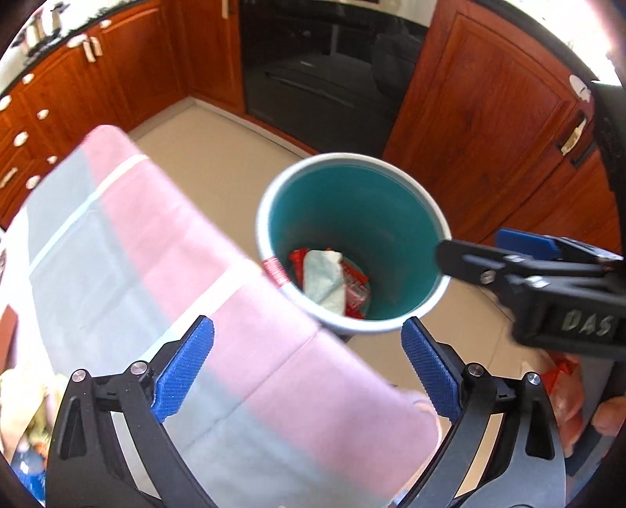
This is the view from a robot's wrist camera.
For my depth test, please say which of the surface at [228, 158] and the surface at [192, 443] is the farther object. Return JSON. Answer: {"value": "surface at [228, 158]"}
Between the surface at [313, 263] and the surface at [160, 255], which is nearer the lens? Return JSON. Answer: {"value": "surface at [160, 255]"}
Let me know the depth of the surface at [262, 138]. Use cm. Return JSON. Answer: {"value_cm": 95.4}
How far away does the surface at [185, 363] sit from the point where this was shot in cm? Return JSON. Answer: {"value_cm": 7.8}
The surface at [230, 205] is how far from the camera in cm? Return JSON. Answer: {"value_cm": 79.1}
